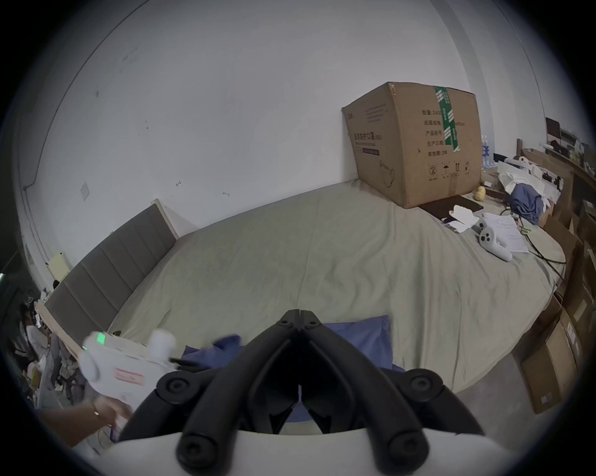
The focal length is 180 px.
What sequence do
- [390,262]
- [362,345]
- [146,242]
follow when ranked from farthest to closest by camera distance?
[146,242] > [390,262] > [362,345]

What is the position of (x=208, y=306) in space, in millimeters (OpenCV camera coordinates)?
(-271, 207, 468)

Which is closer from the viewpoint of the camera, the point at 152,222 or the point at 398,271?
the point at 398,271

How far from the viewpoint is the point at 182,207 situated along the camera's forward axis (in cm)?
118.4

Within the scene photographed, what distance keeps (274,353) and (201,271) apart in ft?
2.36

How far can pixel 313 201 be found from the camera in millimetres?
968

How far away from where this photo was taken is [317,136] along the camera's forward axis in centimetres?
100.9

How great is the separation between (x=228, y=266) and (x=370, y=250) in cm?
50.6

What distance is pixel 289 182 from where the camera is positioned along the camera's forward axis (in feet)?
3.79

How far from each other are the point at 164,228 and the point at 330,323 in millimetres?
1409

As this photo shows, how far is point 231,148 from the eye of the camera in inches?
39.94

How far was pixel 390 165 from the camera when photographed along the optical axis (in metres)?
0.64

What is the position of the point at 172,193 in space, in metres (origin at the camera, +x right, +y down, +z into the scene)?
(-0.975, -0.351, 1.122)

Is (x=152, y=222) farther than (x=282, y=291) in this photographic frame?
Yes

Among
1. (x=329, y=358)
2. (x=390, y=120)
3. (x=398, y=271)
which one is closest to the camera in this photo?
(x=329, y=358)

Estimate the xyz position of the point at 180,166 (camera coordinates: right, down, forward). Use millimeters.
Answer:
(-849, -525, 1030)

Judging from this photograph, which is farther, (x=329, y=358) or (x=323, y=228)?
(x=323, y=228)

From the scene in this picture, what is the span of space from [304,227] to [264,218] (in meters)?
0.32

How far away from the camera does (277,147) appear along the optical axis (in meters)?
1.03

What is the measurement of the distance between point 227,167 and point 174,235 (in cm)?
74.2

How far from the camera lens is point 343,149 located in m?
1.06

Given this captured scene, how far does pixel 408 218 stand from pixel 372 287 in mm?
345

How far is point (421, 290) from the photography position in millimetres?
315
